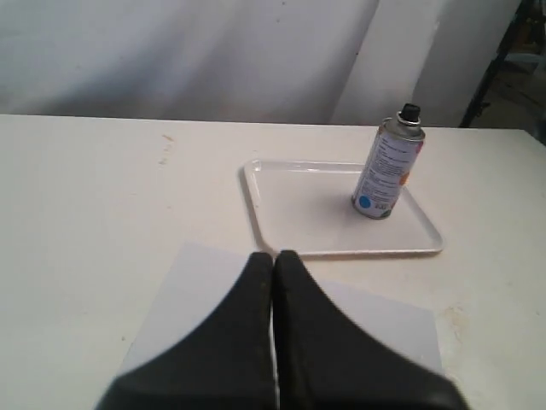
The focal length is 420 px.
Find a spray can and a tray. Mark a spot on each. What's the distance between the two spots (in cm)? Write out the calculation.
Spray can: at (398, 141), depth ≈ 53.2 cm
Tray: at (304, 213), depth ≈ 58.3 cm
Gap across the image ≈ 14.9 cm
Depth gap = 58.3 - 53.2 = 5.1 cm
Distance = √(gap across the image² + depth gap²) = √(14.9² + 5.1²) = 15.7 cm
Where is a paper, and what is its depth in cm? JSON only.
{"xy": [203, 272], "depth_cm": 46.8}
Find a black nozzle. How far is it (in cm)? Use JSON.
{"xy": [410, 113], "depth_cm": 53.4}
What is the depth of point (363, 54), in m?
0.85
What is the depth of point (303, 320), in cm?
8.0
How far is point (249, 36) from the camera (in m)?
0.80
